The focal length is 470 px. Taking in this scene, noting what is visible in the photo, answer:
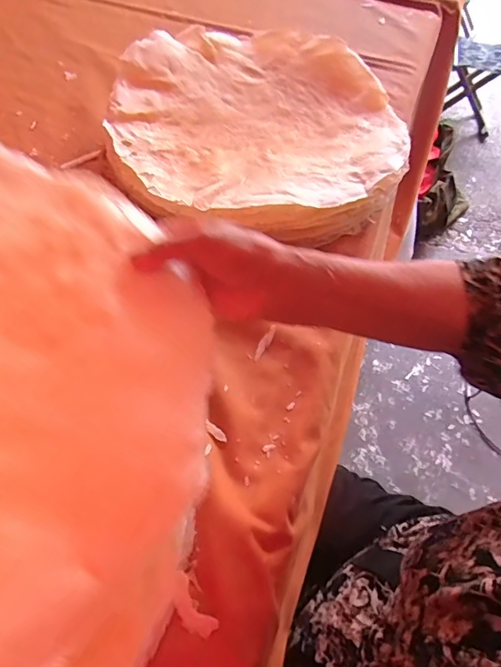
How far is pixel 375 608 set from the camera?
0.412m

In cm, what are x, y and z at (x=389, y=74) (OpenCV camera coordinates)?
(22.3, -41.8, 75.2)

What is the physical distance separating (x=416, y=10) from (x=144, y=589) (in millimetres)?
1053

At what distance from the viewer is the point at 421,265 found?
35.5 centimetres

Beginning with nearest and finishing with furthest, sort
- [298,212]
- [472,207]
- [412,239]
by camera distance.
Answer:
[298,212], [412,239], [472,207]

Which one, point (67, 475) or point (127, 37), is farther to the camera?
point (127, 37)

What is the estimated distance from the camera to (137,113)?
55.7 centimetres

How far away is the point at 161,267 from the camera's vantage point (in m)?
0.332

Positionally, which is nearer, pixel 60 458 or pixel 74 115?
pixel 60 458

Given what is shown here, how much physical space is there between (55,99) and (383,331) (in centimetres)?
59.8

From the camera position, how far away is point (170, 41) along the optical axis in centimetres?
61.9

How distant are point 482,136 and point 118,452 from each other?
2556 mm

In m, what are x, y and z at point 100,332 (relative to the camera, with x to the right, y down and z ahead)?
(-0.100, -0.001, 0.310)

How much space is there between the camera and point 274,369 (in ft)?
1.400

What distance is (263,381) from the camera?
419 mm

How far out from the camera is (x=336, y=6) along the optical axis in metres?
0.880

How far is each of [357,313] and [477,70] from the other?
2.399m

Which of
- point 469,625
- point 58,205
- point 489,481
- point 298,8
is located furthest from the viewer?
point 489,481

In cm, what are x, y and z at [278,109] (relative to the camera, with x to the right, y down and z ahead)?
(3.7, -29.4, 61.2)

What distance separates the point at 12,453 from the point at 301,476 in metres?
0.210

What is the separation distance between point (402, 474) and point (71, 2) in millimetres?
1255

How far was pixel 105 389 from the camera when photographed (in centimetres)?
29.8

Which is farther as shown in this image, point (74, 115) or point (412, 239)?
point (412, 239)
